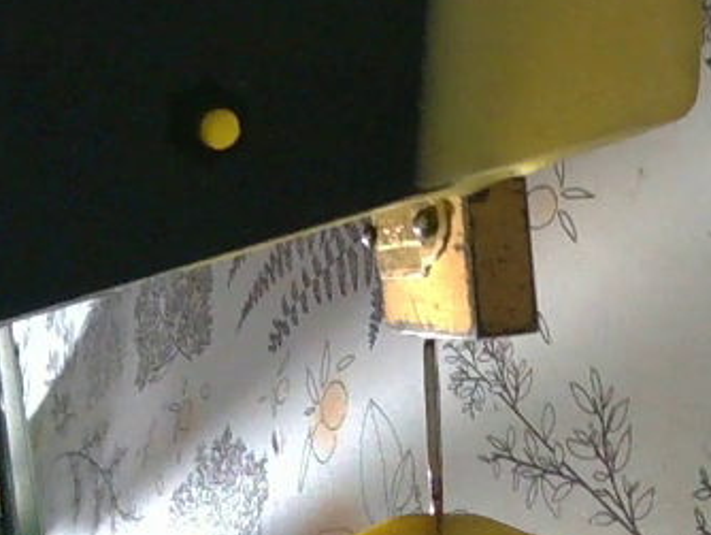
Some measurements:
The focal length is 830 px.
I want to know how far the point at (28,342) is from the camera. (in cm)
44.4 cm or so.
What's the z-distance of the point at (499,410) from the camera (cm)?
Maybe 13.7 cm.
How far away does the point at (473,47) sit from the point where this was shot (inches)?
Estimated at 2.5 in.
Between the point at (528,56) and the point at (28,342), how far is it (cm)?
42.4 cm or so.
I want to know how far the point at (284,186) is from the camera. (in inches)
The point at (284,186) sits about 2.5 in away.
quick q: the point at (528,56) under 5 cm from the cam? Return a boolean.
False
